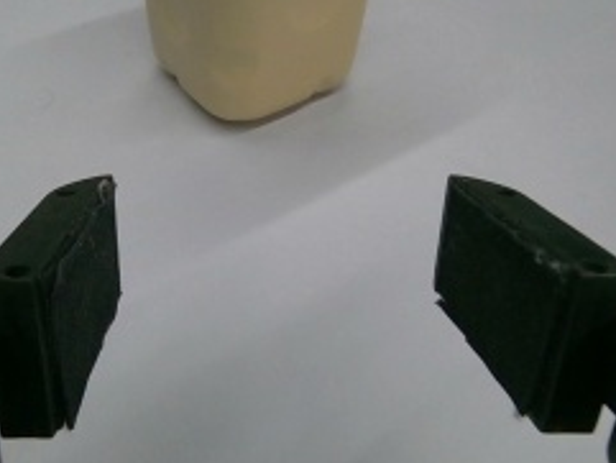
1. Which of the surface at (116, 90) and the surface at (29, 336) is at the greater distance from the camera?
The surface at (116, 90).
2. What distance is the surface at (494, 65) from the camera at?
Approx. 31.0 cm.
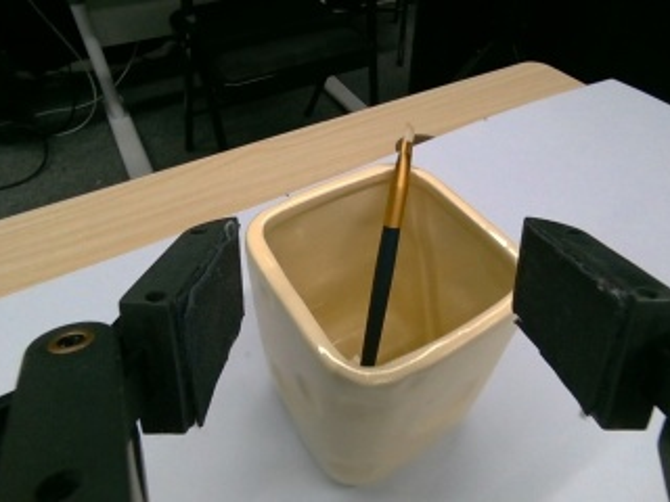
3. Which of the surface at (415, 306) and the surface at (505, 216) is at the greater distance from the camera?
The surface at (505, 216).
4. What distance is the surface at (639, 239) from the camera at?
Approx. 31.5 cm.
